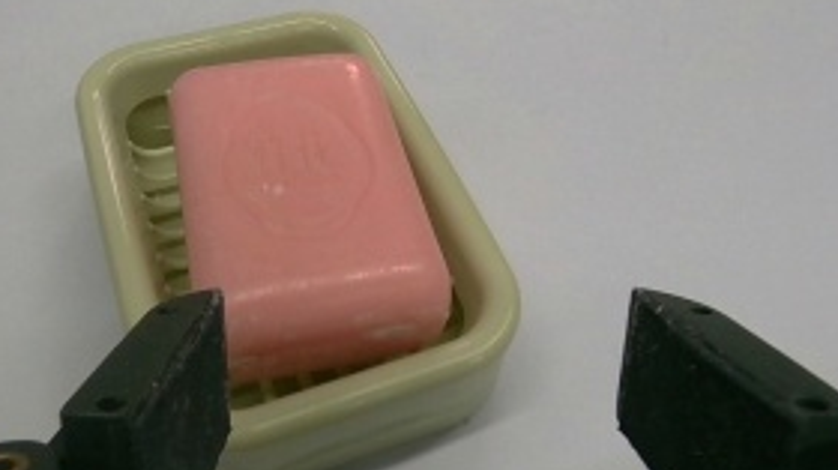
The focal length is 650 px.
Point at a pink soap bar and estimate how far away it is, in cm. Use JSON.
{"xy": [309, 237], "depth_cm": 13.4}
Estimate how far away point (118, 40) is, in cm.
22.6
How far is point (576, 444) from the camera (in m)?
0.16
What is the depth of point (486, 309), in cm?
14.1
